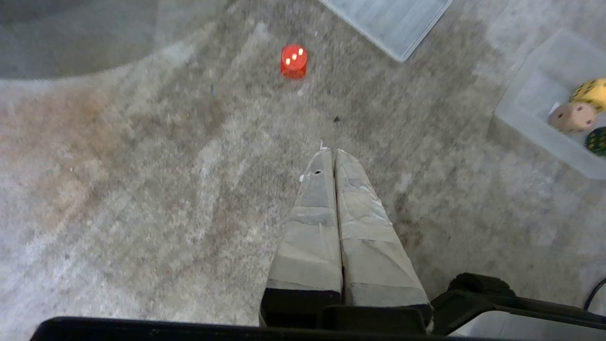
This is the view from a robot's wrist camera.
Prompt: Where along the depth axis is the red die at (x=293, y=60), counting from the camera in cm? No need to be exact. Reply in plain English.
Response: Approximately 55 centimeters.

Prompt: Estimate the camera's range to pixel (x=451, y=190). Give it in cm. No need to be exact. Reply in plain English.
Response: I'd estimate 60 centimeters.

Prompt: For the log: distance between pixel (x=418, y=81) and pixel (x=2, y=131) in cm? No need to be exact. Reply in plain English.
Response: Around 81 centimeters, point to point.

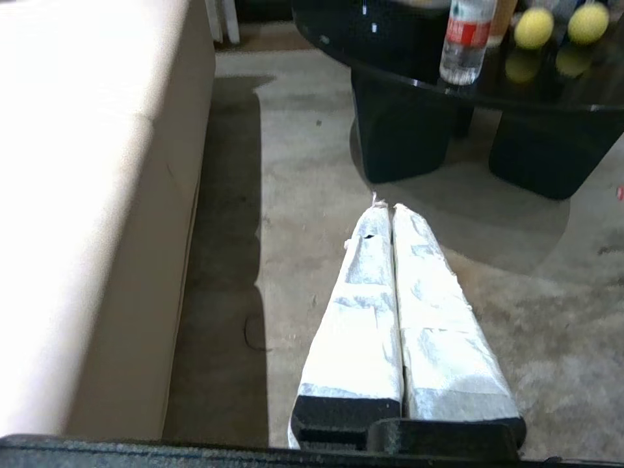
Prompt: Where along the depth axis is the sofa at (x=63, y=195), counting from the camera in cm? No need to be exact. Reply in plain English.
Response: Approximately 50 centimeters.

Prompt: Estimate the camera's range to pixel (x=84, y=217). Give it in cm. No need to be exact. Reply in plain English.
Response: I'd estimate 47 centimeters.

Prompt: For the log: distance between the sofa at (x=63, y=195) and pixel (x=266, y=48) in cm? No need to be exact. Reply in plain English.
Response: Around 155 centimeters, point to point.

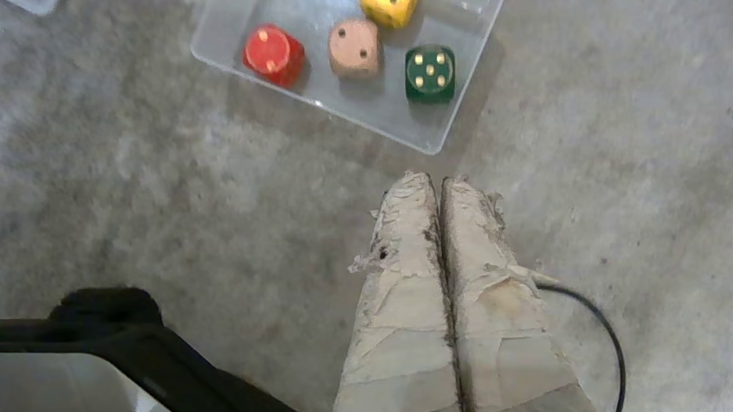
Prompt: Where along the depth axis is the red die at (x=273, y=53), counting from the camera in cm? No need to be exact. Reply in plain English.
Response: Approximately 52 centimeters.

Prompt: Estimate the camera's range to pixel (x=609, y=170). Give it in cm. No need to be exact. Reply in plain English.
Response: I'd estimate 53 centimeters.

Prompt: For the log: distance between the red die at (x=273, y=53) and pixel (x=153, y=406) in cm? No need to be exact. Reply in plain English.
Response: Around 34 centimeters, point to point.

